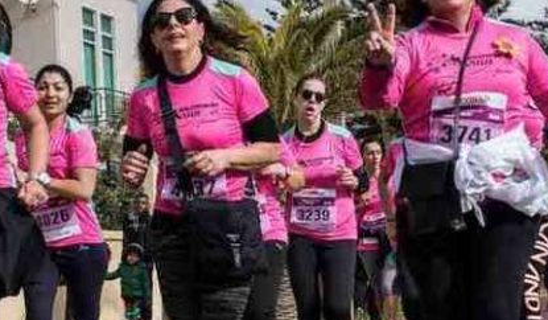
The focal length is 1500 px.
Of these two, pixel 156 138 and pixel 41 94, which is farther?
pixel 41 94

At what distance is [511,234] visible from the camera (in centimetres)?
540

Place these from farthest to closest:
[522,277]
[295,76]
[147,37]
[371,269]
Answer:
1. [295,76]
2. [371,269]
3. [147,37]
4. [522,277]

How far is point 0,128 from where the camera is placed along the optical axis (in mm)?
5979

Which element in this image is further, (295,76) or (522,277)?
(295,76)

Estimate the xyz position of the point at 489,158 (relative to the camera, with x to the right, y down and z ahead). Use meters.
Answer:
(0.77, -0.01, 5.36)

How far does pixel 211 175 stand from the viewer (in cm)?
607

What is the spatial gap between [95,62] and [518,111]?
2974 cm

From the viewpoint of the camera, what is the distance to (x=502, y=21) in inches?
230

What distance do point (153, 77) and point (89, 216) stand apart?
6.77 feet

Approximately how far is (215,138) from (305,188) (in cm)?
337

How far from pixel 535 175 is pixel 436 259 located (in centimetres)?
48

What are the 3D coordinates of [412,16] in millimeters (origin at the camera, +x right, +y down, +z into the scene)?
(554, -572, 5974)

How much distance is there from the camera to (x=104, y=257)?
8499mm

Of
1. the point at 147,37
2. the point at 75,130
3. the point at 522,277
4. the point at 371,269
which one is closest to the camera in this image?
the point at 522,277

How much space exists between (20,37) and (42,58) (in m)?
0.69

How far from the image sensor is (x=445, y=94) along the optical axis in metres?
5.53

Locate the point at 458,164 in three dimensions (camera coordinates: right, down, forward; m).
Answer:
(0.67, 0.02, 5.40)

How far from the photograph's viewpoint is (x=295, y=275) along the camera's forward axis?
9.39m

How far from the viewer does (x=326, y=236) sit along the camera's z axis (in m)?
9.44

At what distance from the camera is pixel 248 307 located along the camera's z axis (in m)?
7.30

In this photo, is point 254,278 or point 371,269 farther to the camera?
point 371,269

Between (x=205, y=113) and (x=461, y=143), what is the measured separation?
1.28 metres
